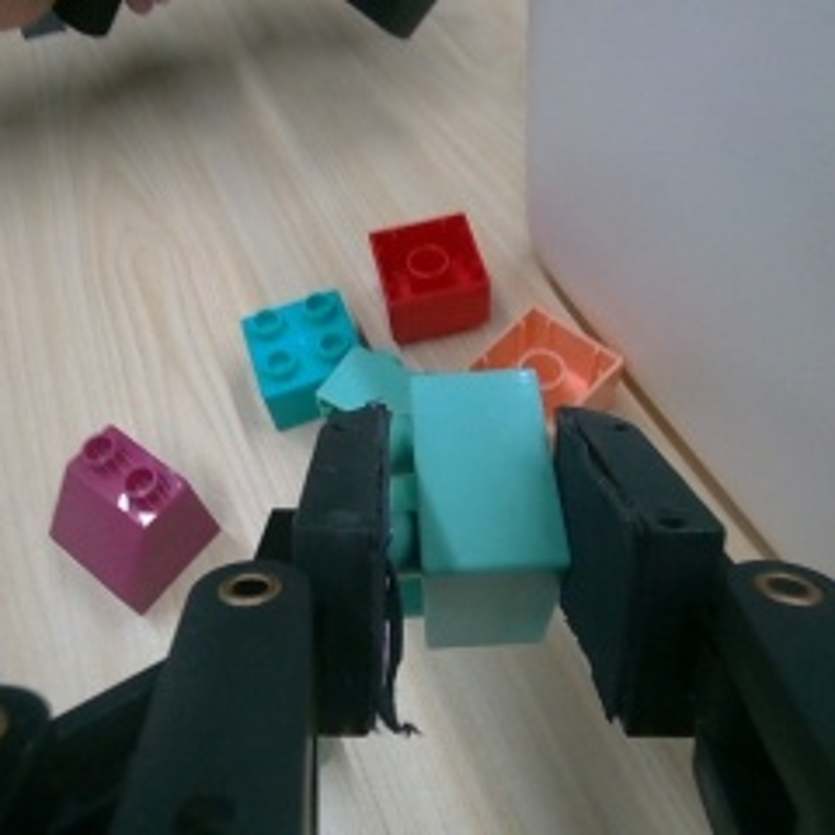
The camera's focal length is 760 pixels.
**Tell me how wide the mint-green block at x=492, y=530 is.
1. 0.7 in
2. 6.0 in
3. 1.4 in
4. 2.9 in**
1.

**Please determine how far apart the glossy teal block at x=300, y=339 and the mint-green block at x=492, y=530 are.
1. 2.8 in
2. 11.2 in
3. 1.4 in
4. 5.6 in**
4.

**How big is the mint-green block at x=492, y=530 along its longest side?
1. 1.5 in
2. 0.5 in
3. 0.7 in
4. 1.0 in**
1.

